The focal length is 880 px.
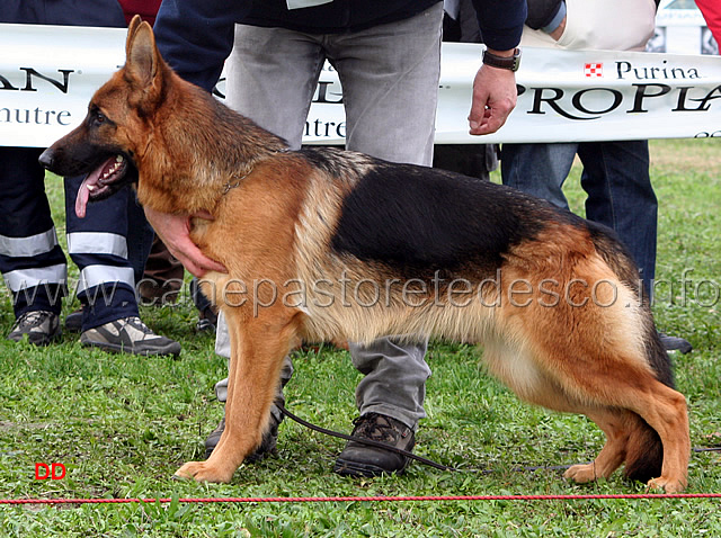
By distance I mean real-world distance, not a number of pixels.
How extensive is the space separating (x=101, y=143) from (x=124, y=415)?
4.81 feet

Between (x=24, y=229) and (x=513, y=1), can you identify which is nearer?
(x=513, y=1)

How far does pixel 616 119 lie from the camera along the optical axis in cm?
600

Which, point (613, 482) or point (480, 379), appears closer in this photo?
point (613, 482)

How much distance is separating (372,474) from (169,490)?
0.77 meters

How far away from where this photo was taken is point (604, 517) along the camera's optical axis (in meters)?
2.89

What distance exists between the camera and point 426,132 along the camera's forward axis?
144 inches

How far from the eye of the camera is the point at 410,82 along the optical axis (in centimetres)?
357

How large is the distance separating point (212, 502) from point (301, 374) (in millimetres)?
1934

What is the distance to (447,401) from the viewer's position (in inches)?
172

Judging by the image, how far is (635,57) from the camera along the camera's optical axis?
6.07 metres

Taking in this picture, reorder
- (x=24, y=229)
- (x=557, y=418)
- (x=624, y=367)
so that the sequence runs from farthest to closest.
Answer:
(x=24, y=229) > (x=557, y=418) > (x=624, y=367)

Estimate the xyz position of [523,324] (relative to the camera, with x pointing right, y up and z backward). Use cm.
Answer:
(58, -20, -316)

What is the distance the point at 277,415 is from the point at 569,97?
3.56 m

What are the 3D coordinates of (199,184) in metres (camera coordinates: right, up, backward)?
(-0.57, 0.30, -3.12)

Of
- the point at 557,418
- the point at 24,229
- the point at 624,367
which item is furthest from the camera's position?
the point at 24,229

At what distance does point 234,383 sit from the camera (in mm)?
3201

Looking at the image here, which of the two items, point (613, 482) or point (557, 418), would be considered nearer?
point (613, 482)

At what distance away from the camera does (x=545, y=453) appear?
3.75 m

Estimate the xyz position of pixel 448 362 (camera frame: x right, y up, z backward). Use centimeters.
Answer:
(50, -53, -502)

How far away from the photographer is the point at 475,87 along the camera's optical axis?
3.72 metres

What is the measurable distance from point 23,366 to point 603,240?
3.07 metres

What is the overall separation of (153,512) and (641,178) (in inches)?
159
